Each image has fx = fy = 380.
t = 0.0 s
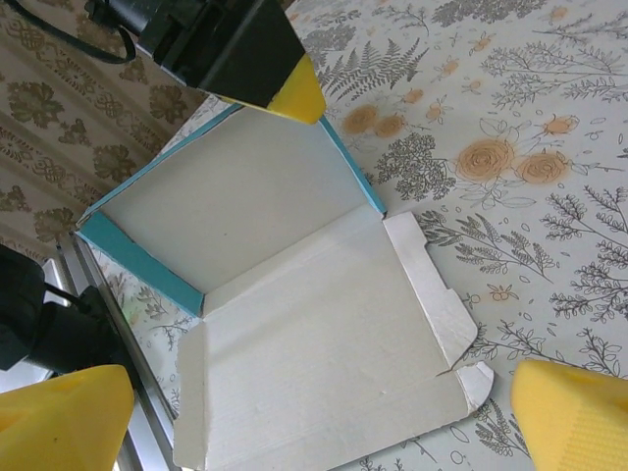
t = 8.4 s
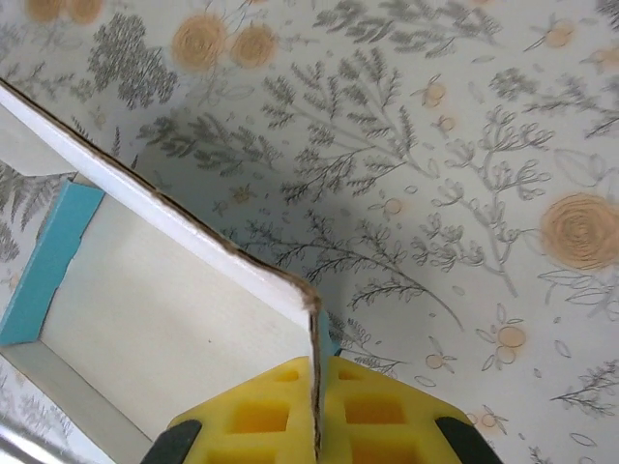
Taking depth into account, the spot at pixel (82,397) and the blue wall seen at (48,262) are nine centimetres apart.
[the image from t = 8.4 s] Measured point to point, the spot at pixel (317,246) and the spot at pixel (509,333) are eleven centimetres apart.
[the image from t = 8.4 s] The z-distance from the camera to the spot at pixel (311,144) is twenty-three centimetres.
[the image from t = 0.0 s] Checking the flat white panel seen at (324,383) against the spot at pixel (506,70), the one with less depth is the flat white panel seen at (324,383).
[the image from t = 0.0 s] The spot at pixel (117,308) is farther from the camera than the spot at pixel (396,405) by twenty-two centimetres.
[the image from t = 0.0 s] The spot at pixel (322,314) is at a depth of twenty-nine centimetres.
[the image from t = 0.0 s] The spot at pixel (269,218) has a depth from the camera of thirty-three centimetres.
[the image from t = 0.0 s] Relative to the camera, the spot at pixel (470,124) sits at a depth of thirty-two centimetres.
